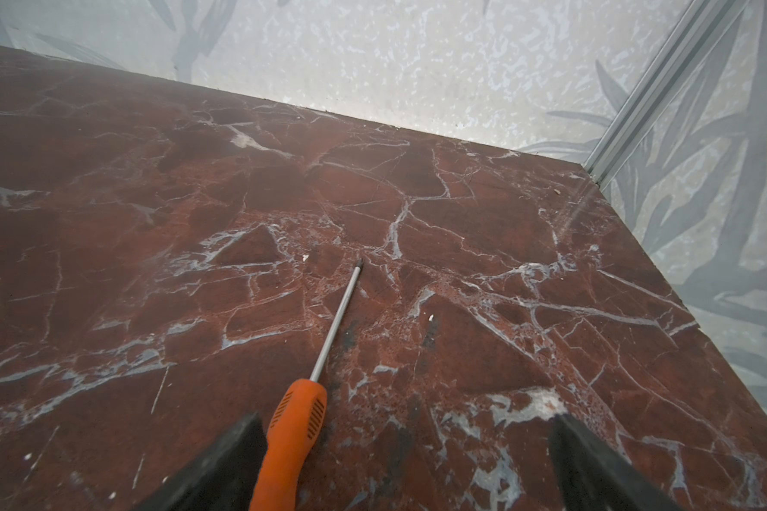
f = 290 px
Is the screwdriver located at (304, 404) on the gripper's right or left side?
Left
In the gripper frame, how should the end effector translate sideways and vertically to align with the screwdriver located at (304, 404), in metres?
Left: 0.045 m, down: 0.030 m
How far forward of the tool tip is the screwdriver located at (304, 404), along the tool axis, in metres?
About 0.032 m
